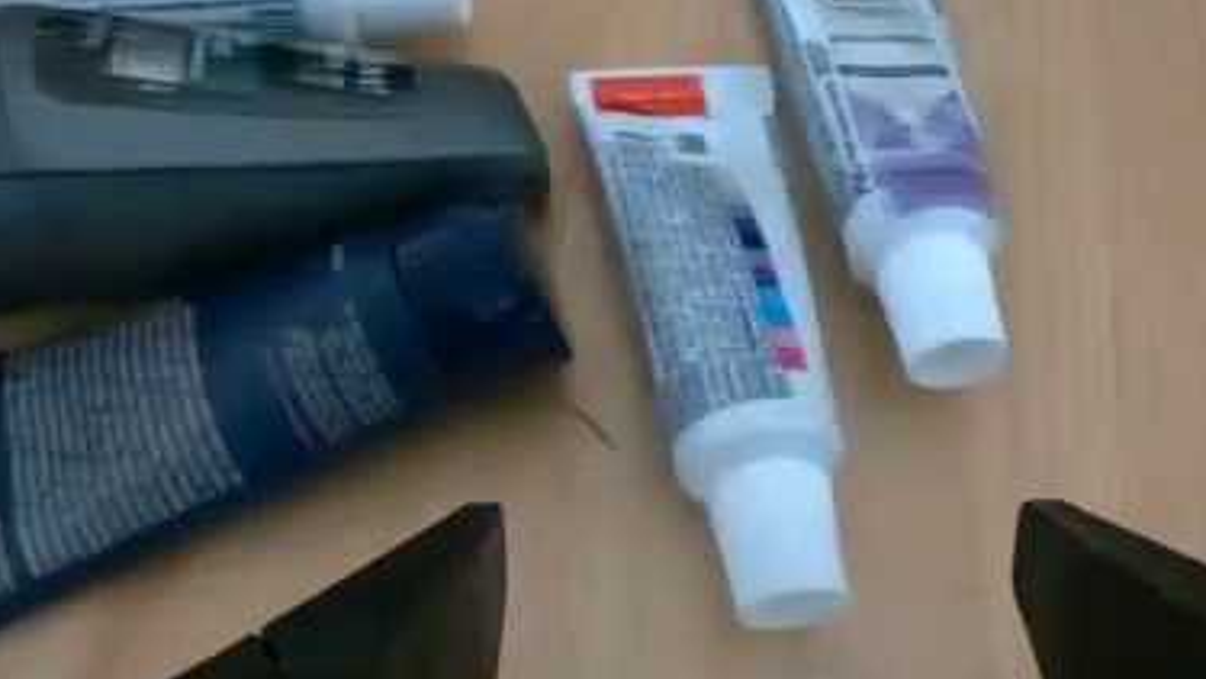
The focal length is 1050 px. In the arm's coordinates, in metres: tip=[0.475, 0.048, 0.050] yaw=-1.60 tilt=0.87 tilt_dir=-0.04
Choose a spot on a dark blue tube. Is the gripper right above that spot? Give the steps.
Dark blue tube: at (133, 426)
Spot straight below the gripper: (739, 630)
Error right in the image ~ -0.084 m
Error up in the image ~ 0.027 m
Image right, in the arm's axes = (cos(yaw), sin(yaw)) = (cos(-1.60), sin(-1.60)) = (-0.029, -1.000)
Image up, in the arm's axes = (-sin(yaw), cos(yaw)) = (1.000, -0.029)
Move = error right * image right + error up * image up = -0.084 * (-0.029, -1.000) + 0.027 * (1.000, -0.029) = (0.029, 0.083) m
Goal = tip + move = (0.475, 0.048) + (0.029, 0.083) = (0.504, 0.131) m
Length of the move = sqrt(0.029**2 + 0.083**2) = 0.088 m
Lined up (within 0.02 m)? 0.088 >= 0.02, so no
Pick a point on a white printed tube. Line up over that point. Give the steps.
White printed tube: at (676, 120)
Spot straight below the gripper: (739, 630)
Error right in the image ~ -0.008 m
Error up in the image ~ 0.088 m
Image right, in the arm's axes = (cos(yaw), sin(yaw)) = (cos(-1.60), sin(-1.60)) = (-0.029, -1.000)
Image up, in the arm's axes = (-sin(yaw), cos(yaw)) = (1.000, -0.029)
Move = error right * image right + error up * image up = -0.008 * (-0.029, -1.000) + 0.088 * (1.000, -0.029) = (0.088, 0.005) m
Goal = tip + move = (0.475, 0.048) + (0.088, 0.005) = (0.563, 0.053) m
Length of the move = sqrt(0.088**2 + 0.005**2) = 0.088 m
Lined up already (within 0.02 m)? 0.088 >= 0.02, so no
